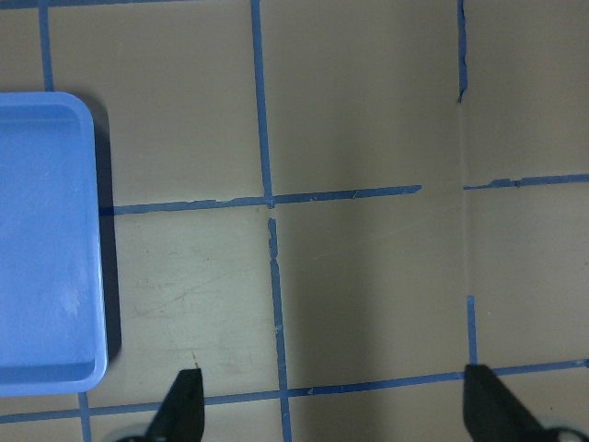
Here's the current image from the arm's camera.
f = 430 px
(1) Estimate the camera's range to the blue tray at 46,230.
[a] 134.5 cm
[b] 49.0 cm
[c] 96.1 cm
[d] 68.6 cm
Solution: b
(2) Taking depth into account, what's the distance between the spot at pixel 226,385 and the blue tray at 46,230?
[a] 27.9 cm
[b] 56.7 cm
Solution: a
(3) how far away is the spot at pixel 494,217 from the camera in this shot
[a] 52.6 cm
[b] 80.0 cm
Solution: a
(4) distance from camera to the spot at pixel 468,58?
[a] 51.1 cm
[b] 24.0 cm
Solution: a
